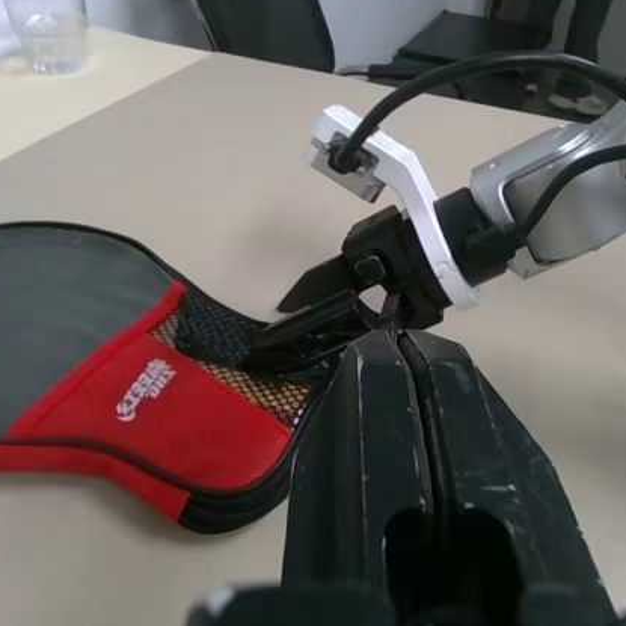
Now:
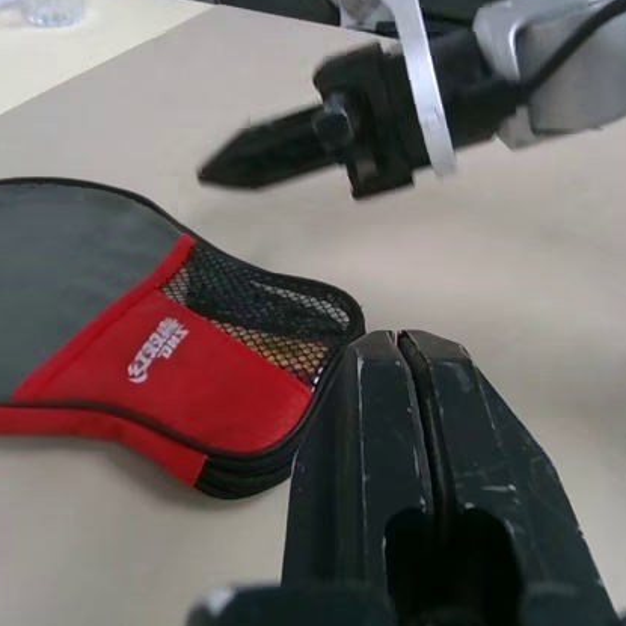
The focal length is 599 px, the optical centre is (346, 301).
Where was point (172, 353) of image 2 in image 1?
[159, 393]
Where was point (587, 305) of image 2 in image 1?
[560, 346]
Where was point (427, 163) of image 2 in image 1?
moved
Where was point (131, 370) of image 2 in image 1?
[120, 409]
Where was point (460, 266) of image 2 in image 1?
hidden
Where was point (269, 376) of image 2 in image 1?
[251, 416]
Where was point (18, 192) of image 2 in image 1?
[18, 236]
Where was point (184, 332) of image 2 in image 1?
[171, 373]
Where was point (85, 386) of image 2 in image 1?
[75, 425]
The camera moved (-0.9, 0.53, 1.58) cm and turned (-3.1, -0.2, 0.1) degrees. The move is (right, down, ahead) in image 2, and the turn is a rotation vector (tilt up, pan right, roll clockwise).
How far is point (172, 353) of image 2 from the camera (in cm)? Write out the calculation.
Match in image 1: (159, 393)
Lens distortion: small
With the camera's turn undone = (159, 393) rotated by (3.1, 0.2, -0.1) degrees = (163, 360)
Disparity in x = 163 − 172 = -9 px, too small to triangulate
Depth by eye ≈ 26.4 cm
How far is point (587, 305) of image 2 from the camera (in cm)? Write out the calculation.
Match in image 1: (560, 346)
Lens distortion: small
With the camera's turn undone = (560, 346) rotated by (3.1, 0.2, -0.1) degrees = (562, 313)
Disparity in x = 562 − 587 = -25 px
Pixels from centre = 562 − 346 = 216 px
Depth = (focal length × move right − pixels from centre × move ahead) ÷ disparity = (599 × (-0.9) − 216 × 1.58) ÷ (-25) = (-539.1 − 341.28) ÷ (-25) = -880.38 ÷ (-25) = 35.2 cm
